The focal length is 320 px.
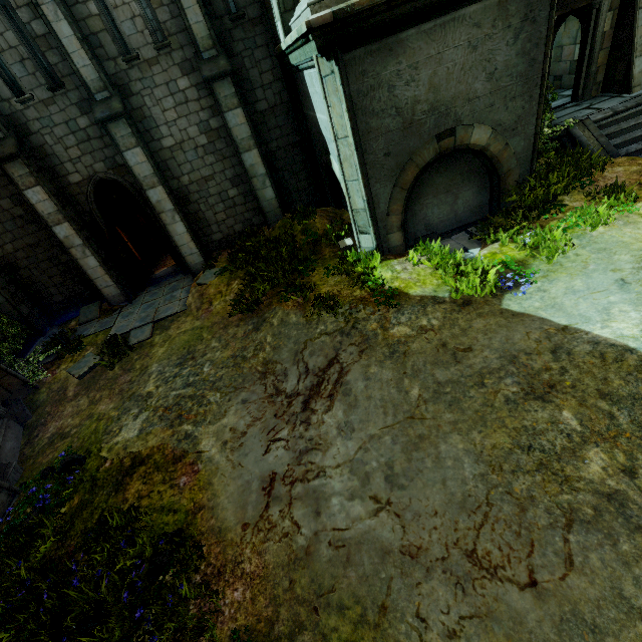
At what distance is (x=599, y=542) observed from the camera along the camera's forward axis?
11.4ft

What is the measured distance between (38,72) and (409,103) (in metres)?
10.1

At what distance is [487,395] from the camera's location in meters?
5.10

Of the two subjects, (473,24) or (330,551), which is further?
(473,24)

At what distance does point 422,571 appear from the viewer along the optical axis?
3.72 m

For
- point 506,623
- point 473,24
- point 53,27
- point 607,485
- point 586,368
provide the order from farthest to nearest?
point 53,27 → point 473,24 → point 586,368 → point 607,485 → point 506,623

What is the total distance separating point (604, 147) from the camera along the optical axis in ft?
28.8

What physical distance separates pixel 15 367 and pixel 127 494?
7.82 metres

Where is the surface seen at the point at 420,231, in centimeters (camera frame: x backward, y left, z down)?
(-880, -274, -246)

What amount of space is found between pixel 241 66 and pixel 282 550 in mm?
12140

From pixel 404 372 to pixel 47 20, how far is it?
12.1 m

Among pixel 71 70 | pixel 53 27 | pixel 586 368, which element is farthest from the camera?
pixel 71 70

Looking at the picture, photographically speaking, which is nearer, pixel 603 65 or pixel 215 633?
pixel 215 633

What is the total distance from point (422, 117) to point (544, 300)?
14.9ft

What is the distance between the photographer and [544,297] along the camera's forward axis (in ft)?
20.3

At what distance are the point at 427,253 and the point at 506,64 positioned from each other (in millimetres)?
4039

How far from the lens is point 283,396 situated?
20.7 ft

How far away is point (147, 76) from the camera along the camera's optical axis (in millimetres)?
9367

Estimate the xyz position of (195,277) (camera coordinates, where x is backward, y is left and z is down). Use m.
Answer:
(-11.81, 4.63, -1.61)

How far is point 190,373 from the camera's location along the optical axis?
7.74m

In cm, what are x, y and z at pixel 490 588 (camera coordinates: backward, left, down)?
(-345, -182, 287)

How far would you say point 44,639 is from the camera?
4082mm

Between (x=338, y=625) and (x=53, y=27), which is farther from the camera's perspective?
(x=53, y=27)
